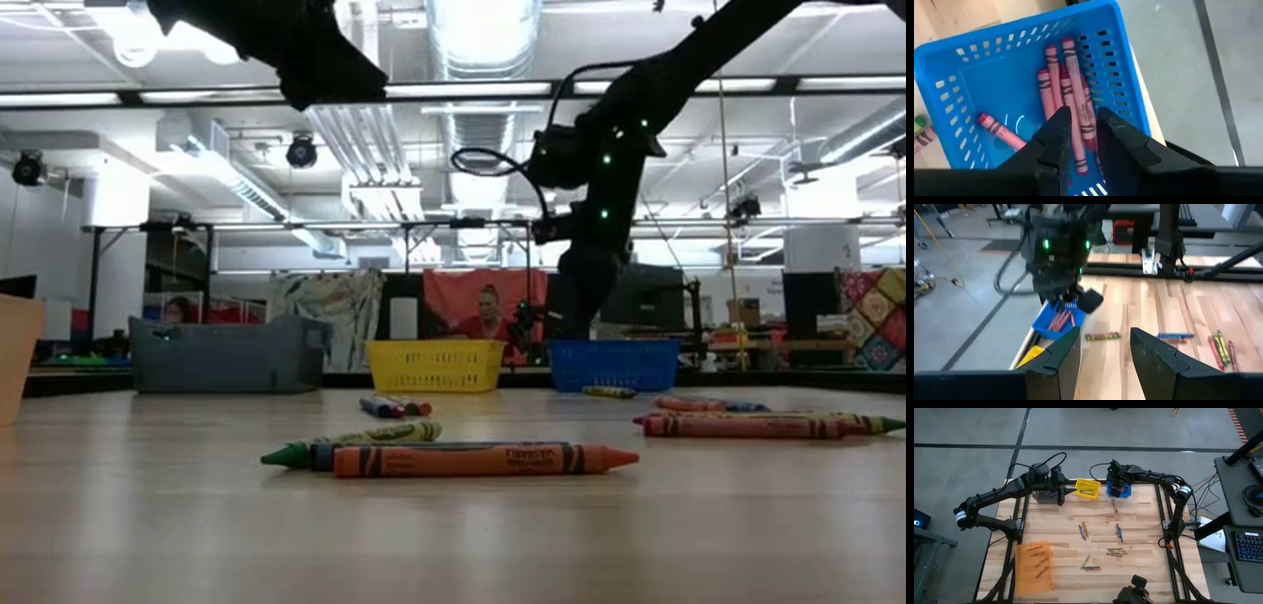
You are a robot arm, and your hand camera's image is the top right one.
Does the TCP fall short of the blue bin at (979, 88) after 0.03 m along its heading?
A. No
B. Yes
B.
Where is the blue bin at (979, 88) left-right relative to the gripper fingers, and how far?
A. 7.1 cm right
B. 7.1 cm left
B.
